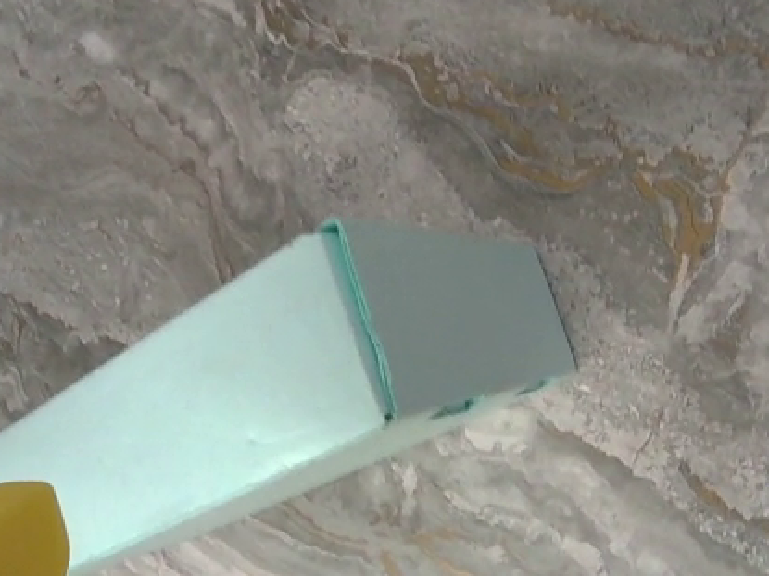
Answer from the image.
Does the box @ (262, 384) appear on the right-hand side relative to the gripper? No
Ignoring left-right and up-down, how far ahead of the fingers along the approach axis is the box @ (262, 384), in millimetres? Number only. 48
